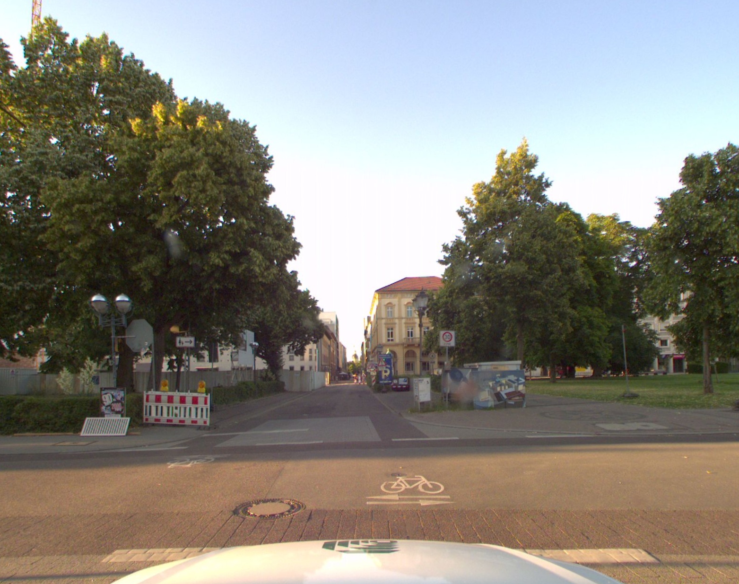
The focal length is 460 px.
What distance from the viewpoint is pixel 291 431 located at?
11.9 m

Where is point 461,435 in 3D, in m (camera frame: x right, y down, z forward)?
(2.11, 3.26, 10.22)

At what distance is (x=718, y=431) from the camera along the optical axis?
1057 cm

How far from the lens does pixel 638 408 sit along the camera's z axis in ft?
49.3

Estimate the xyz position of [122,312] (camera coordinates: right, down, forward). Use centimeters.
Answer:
(-832, 72, 1520)

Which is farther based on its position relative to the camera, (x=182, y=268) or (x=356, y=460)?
(x=182, y=268)

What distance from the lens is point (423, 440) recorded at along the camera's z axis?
953 centimetres

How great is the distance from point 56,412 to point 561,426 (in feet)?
44.7

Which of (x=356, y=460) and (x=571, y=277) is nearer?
(x=356, y=460)

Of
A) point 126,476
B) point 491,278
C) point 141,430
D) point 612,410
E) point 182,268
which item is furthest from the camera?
point 491,278

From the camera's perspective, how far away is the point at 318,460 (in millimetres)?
7246

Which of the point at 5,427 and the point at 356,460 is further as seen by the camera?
the point at 5,427

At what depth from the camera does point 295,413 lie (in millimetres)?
19060

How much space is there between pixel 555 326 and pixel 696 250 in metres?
10.3

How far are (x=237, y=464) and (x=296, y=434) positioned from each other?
4310 mm

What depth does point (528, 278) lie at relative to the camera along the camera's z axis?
88.1 ft

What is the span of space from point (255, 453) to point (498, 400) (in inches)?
429

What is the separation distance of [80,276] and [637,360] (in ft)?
172

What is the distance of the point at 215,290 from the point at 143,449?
7564 millimetres

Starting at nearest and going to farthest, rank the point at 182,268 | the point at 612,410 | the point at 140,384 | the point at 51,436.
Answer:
1. the point at 51,436
2. the point at 612,410
3. the point at 182,268
4. the point at 140,384

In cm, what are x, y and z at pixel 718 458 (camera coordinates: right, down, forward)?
(538, 255, 696)

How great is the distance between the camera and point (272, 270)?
49.2 ft

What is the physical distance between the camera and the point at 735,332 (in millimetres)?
17977
